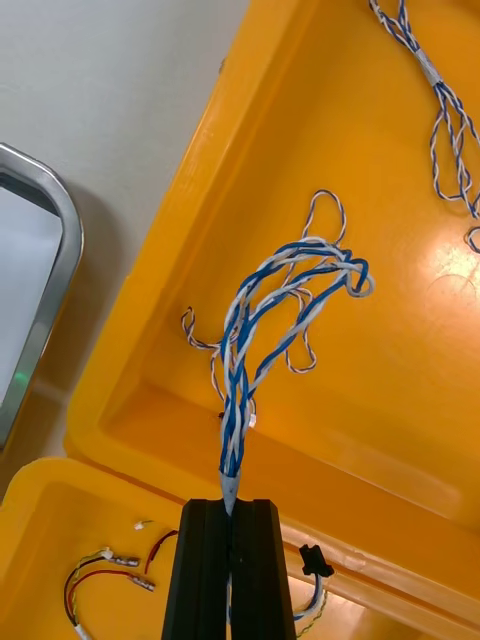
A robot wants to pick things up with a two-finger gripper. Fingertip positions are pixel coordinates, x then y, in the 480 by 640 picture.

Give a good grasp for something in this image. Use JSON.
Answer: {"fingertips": [[270, 381], [334, 238]]}

